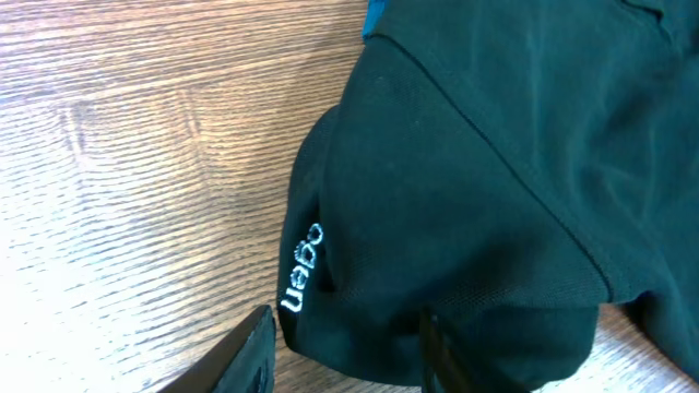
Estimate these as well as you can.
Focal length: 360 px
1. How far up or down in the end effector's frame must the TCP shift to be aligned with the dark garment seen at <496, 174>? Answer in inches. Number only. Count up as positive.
1.1
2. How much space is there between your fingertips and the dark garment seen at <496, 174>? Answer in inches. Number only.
2.7
